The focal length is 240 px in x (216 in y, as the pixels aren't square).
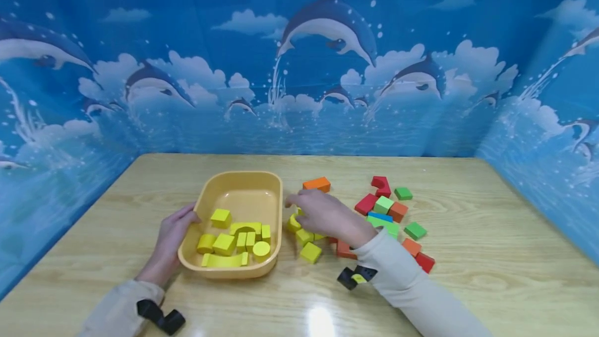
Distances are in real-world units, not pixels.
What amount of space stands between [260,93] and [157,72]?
22.8cm

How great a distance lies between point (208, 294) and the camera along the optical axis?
378 millimetres

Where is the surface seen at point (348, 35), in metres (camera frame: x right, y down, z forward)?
(0.093, -0.280, 0.454)

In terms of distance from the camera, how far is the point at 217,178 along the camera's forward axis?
0.50 metres

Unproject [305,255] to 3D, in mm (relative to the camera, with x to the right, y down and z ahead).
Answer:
(10, 174, 423)

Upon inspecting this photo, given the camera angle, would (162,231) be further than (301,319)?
Yes

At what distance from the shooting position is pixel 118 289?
309 mm

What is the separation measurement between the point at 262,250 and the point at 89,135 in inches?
18.82

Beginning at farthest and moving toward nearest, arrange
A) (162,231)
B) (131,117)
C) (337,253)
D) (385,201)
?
1. (131,117)
2. (385,201)
3. (337,253)
4. (162,231)

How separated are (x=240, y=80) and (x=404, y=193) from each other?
18.17 inches

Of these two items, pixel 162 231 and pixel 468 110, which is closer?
pixel 162 231

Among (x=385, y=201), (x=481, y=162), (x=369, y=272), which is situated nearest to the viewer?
(x=369, y=272)

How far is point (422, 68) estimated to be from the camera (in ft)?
1.67

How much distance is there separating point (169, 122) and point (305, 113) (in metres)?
0.36

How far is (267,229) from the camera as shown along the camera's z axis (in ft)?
1.45

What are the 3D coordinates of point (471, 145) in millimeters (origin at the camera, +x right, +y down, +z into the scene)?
(485, -71, 676)

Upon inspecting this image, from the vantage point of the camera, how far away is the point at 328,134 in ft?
2.06

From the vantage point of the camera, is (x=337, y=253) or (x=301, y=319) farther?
(x=337, y=253)

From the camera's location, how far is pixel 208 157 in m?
0.67

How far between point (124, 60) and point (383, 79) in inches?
21.15

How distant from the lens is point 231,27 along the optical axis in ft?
1.42

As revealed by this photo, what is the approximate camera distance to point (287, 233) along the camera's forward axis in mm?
468

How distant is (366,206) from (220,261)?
31.3 centimetres
